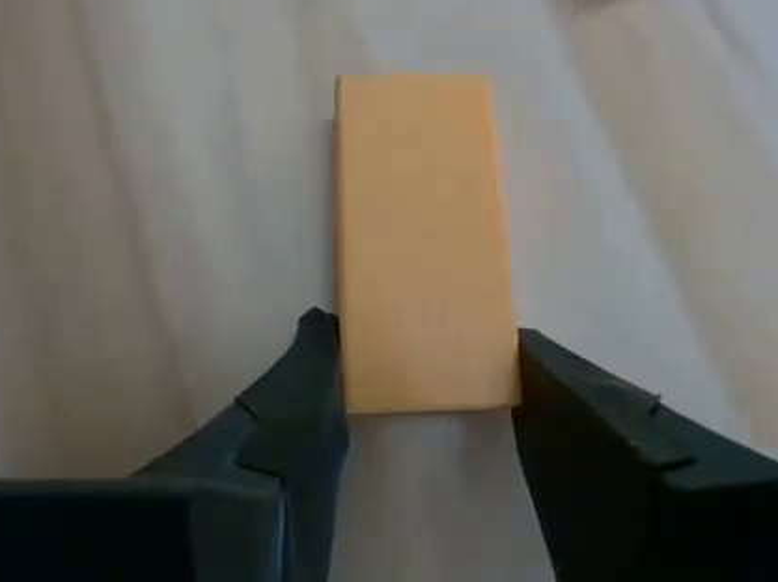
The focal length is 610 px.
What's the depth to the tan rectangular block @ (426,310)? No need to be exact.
0.10 m
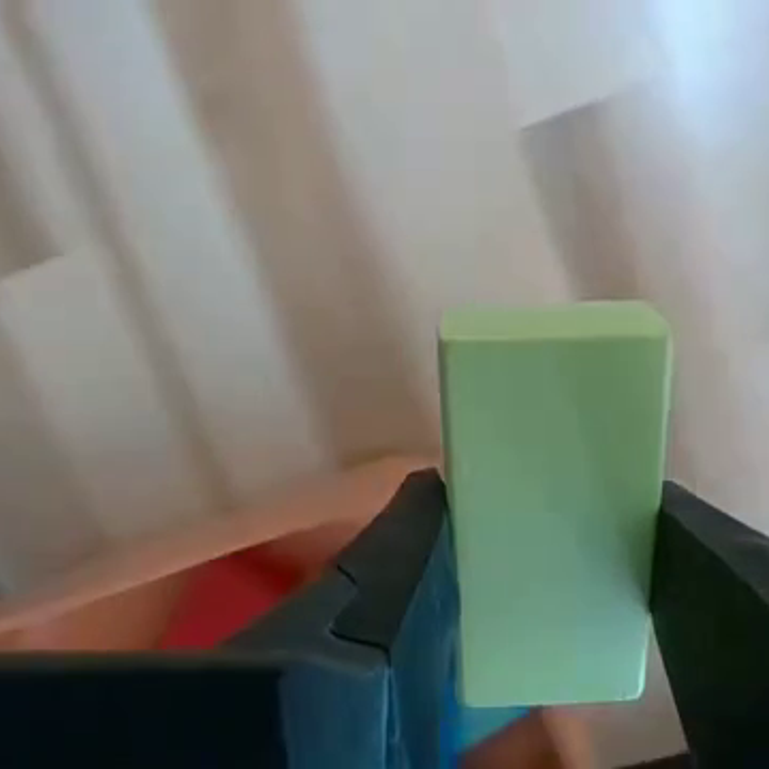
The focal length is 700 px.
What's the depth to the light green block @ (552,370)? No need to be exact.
0.08 m
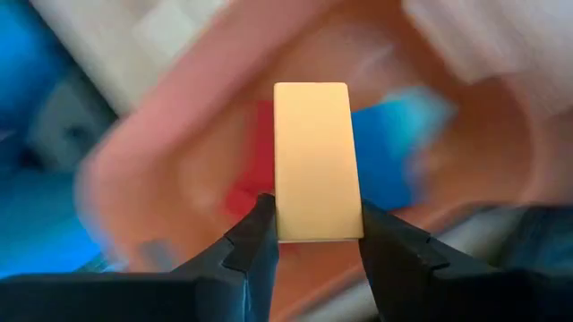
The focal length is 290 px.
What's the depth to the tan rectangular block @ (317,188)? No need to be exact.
0.10 m
